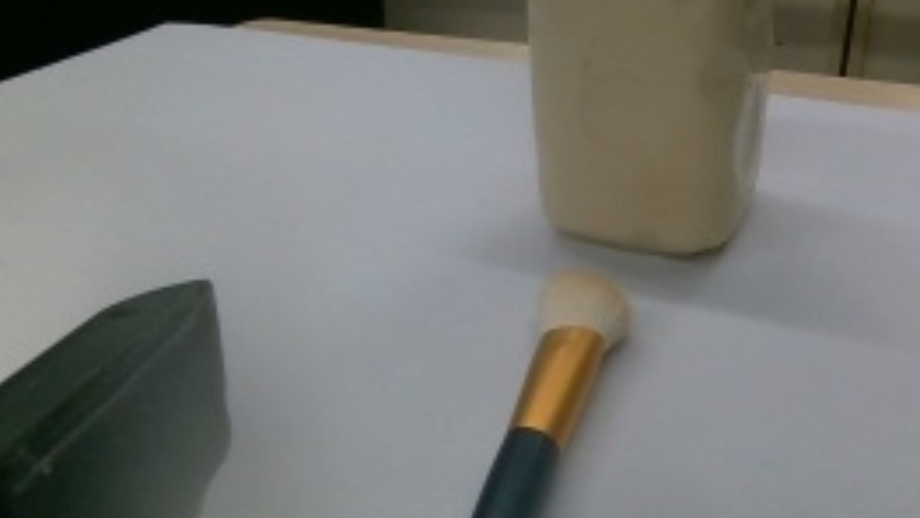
Prompt: If both were equally far from the lens, would the cup block less of the view behind it than the gold ferrule?
A) yes
B) no
Response: B)

Prompt: If the robot kept only the left half of the image, would the cup still be visible?
A) no
B) yes
Response: A)

Prompt: Which would be harder to squeeze onto a nearly full shelf, the gold ferrule or the cup?
A) the cup
B) the gold ferrule
Response: A)

Prompt: To put the cup dead centre, is aiming the camera a bit more to the right the correct fix?
A) yes
B) no
Response: A)

Prompt: If pixel rows were numbered from the bottom of the photo upward, which of the gold ferrule or the cup would sit on a higher-numbered row?
A) the cup
B) the gold ferrule
Response: A)

